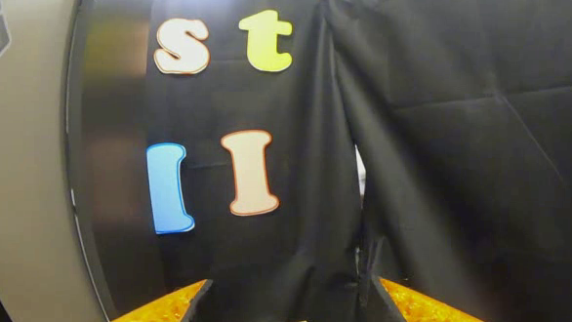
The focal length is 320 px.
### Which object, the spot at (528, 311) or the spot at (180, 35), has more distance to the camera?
Between the spot at (528, 311) and the spot at (180, 35), the object deeper in the scene is the spot at (180, 35).

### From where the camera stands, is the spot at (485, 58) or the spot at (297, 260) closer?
Between the spot at (485, 58) and the spot at (297, 260), the one that comes first in depth is the spot at (485, 58).

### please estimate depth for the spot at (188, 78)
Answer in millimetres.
In this image, the depth of the spot at (188, 78) is roughly 869 millimetres.

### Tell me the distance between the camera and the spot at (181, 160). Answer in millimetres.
The z-distance from the camera to the spot at (181, 160) is 823 millimetres.

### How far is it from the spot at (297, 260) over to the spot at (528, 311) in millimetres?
Taking depth into account, the spot at (297, 260) and the spot at (528, 311) are 751 millimetres apart.

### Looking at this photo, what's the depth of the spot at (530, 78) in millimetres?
The spot at (530, 78) lies at roughly 414 millimetres from the camera.

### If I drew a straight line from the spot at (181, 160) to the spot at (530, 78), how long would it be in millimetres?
The distance of the spot at (181, 160) from the spot at (530, 78) is about 854 millimetres.

